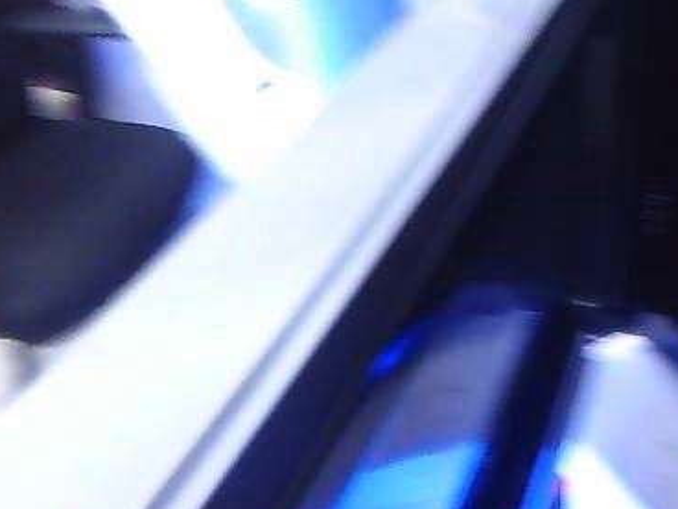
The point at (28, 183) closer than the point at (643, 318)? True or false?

False

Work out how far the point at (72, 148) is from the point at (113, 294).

Straight line: 28.4 cm.

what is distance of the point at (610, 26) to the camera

33.1 cm or so.

